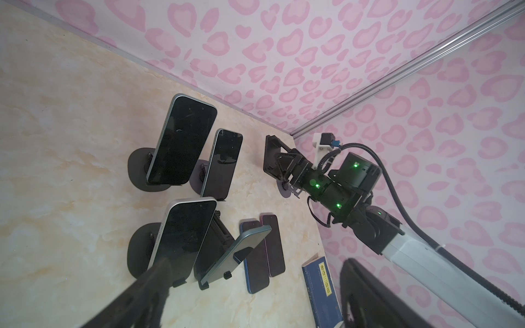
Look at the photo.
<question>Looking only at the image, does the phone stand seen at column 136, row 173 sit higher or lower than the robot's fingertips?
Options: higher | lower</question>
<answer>higher</answer>
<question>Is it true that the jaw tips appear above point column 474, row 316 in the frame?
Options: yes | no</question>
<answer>yes</answer>
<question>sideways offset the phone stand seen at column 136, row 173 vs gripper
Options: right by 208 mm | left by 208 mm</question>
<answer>left by 208 mm</answer>
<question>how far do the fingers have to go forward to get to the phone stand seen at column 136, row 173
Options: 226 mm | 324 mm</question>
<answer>226 mm</answer>
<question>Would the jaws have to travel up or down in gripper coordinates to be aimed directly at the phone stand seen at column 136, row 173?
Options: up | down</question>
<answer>down</answer>
